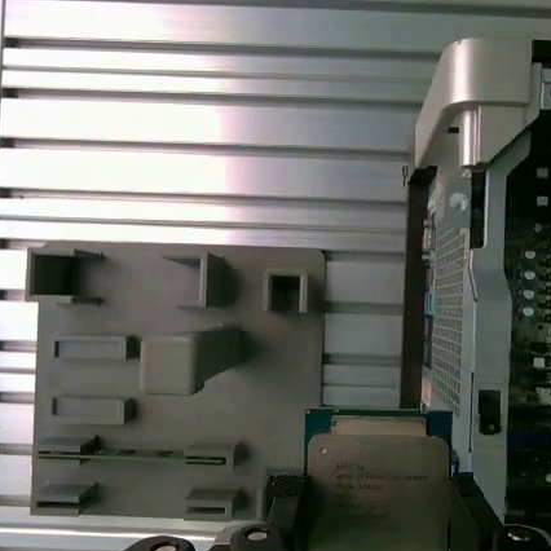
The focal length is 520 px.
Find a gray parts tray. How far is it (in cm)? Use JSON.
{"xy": [181, 353], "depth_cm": 25.0}
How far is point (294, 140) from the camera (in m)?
0.401
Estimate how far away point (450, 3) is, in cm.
40.3
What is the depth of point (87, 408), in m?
0.378
